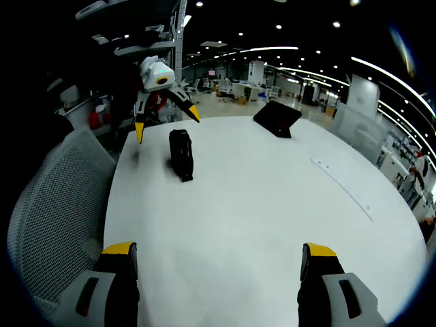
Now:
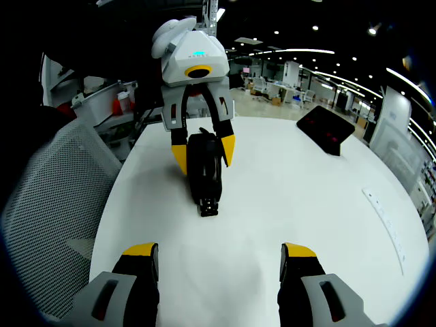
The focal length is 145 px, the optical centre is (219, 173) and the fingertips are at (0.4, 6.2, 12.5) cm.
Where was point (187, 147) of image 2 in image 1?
[169, 139]
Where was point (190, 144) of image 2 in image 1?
[171, 137]
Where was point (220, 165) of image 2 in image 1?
[190, 147]
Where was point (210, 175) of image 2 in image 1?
[185, 152]
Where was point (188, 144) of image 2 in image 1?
[169, 137]
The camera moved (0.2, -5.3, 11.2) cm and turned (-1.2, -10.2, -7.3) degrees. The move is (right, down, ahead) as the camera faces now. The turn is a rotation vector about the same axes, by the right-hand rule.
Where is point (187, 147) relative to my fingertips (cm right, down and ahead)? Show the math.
Same point in image 1: (169, 139)
Lens distortion: too large to triangulate
Estimated depth ≈ 19.6 cm
Right of the camera = (x − centre x) × depth ÷ focal length = (187 − 219) × 19.6 ÷ 145 = -4.3 cm
Down from the camera = (y − centre y) × depth ÷ focal length = (147 − 173) × 19.6 ÷ 145 = -3.5 cm
Offset = (right, down, depth) − fingertips = (-4.3, -3.5, 19.6) − (0.4, 6.2, 12.5) = (-4.7, -9.7, 7.1) cm
Would the fingertips close on that exact spot? no
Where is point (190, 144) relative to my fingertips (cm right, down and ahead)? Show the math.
Same point in image 1: (171, 137)
Lens distortion: too large to triangulate
Estimated depth ≈ 19.4 cm
Right of the camera = (x − centre x) × depth ÷ focal length = (190 − 219) × 19.4 ÷ 145 = -3.9 cm
Down from the camera = (y − centre y) × depth ÷ focal length = (144 − 173) × 19.4 ÷ 145 = -3.9 cm
Offset = (right, down, depth) − fingertips = (-3.9, -3.9, 19.4) − (0.4, 6.2, 12.5) = (-4.3, -10.1, 6.9) cm
Would the fingertips close on that exact spot? no
